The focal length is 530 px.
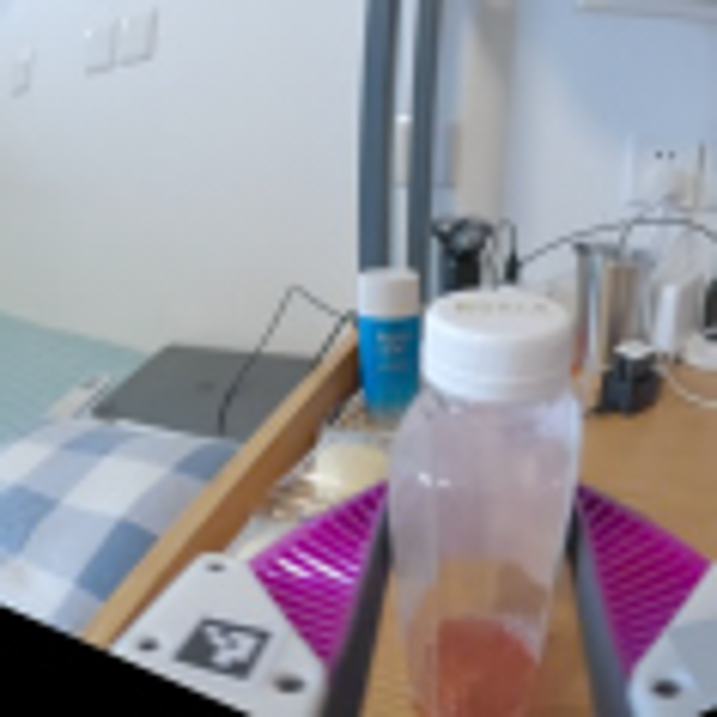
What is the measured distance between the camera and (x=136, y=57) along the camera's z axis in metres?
0.729

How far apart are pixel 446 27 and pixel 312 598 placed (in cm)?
62.3

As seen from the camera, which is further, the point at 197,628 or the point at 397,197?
the point at 397,197

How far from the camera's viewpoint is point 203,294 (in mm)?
827

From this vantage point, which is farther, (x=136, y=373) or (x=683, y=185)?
(x=136, y=373)

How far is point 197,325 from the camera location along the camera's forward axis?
851mm

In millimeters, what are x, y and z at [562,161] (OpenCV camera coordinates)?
(228, -224, 545)

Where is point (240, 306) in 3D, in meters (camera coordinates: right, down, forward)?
(-0.186, -0.074, 0.809)

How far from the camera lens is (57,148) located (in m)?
0.854

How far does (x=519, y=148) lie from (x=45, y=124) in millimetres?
911

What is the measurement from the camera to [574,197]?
0.555 metres

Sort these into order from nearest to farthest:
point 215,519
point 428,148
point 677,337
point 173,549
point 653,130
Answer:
point 173,549 → point 215,519 → point 653,130 → point 677,337 → point 428,148

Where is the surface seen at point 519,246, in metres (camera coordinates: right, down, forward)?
(0.190, -0.133, 0.602)

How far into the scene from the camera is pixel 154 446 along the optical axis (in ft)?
1.677

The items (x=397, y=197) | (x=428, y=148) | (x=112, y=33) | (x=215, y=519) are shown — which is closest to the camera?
(x=215, y=519)

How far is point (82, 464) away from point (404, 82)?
0.574m

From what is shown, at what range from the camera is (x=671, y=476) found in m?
0.391

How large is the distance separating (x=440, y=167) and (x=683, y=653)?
607 mm

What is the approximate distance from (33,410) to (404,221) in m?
0.673

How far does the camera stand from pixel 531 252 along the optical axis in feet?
1.964

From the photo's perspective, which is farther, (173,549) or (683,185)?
(683,185)

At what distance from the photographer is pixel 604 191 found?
53.8 cm

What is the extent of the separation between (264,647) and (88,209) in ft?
3.199
